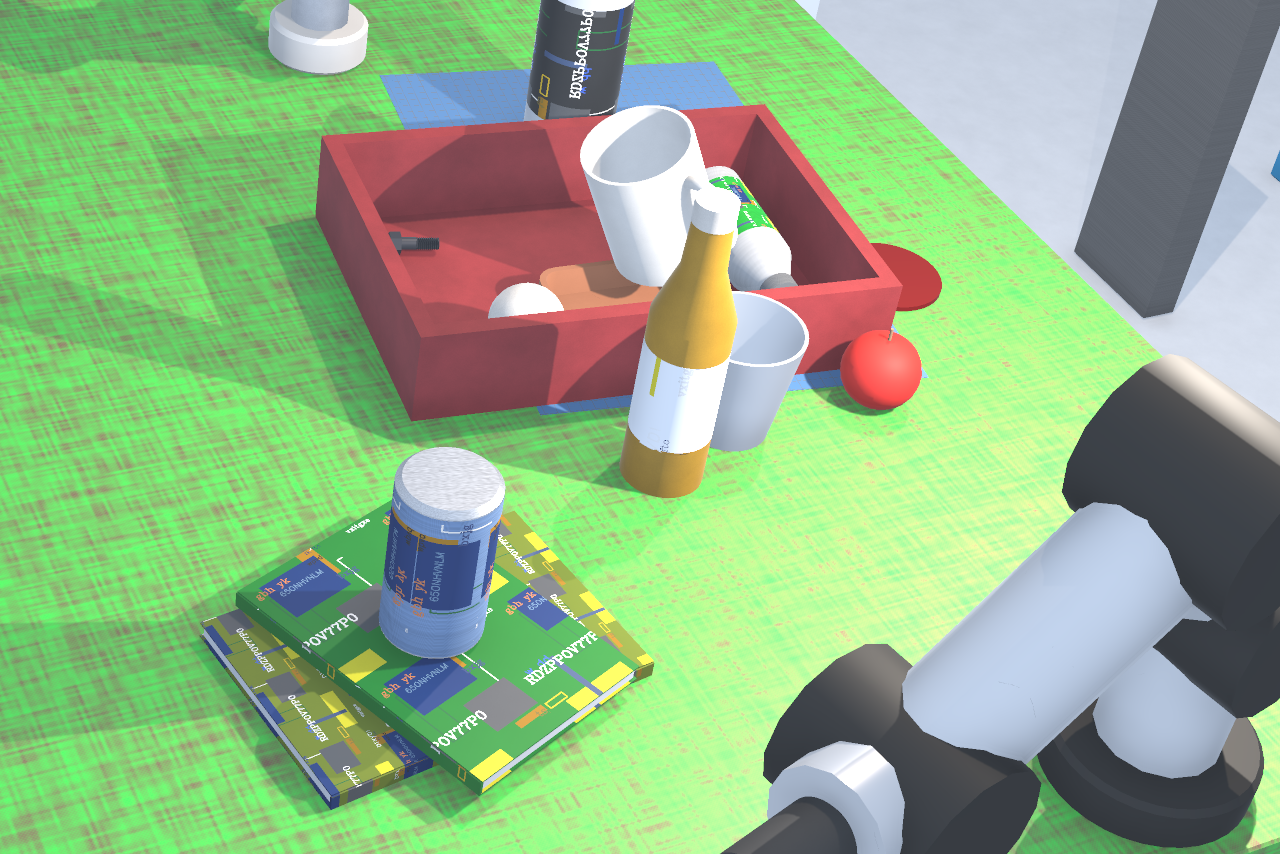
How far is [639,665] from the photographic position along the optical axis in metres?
1.43

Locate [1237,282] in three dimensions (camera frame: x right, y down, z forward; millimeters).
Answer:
(931, -225, 3508)

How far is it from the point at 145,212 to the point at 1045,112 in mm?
2377

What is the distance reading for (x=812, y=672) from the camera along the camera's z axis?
1.47 metres

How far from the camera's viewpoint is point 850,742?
4.082 ft

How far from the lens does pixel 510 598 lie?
144.1cm

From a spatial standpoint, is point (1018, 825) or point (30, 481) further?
point (30, 481)

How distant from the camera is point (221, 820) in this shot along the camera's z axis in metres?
1.29

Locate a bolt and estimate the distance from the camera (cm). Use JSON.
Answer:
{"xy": [413, 242], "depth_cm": 174.9}

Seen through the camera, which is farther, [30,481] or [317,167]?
[317,167]

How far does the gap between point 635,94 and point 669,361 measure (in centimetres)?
55.8

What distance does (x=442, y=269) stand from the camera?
5.728ft

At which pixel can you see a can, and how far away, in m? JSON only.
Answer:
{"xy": [440, 552], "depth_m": 1.328}

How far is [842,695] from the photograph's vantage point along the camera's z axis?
4.130 ft

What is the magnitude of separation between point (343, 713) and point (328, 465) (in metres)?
0.24

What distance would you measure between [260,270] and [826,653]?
54.3 centimetres

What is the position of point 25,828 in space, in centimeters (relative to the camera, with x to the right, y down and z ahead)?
(-34.6, 22.6, 126.9)

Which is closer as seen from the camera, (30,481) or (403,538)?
(403,538)

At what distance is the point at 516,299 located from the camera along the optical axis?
1638mm
